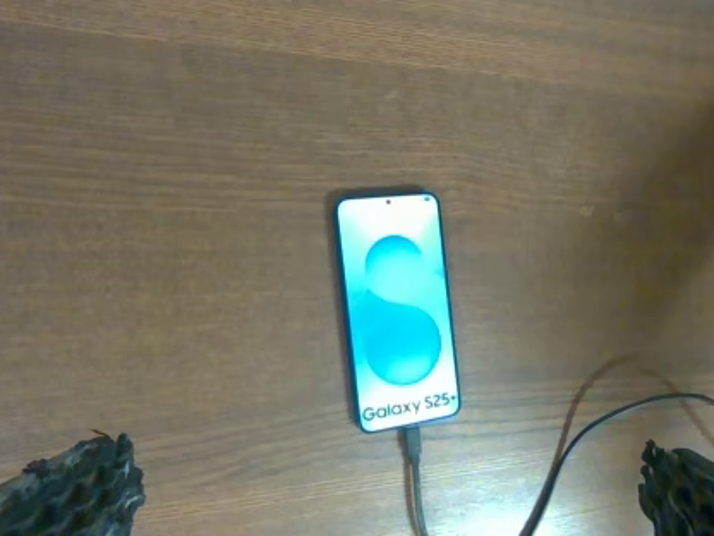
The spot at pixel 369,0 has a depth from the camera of 0.396 meters.
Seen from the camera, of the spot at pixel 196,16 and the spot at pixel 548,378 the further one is the spot at pixel 548,378.
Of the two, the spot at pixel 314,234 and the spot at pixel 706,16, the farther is the spot at pixel 706,16.
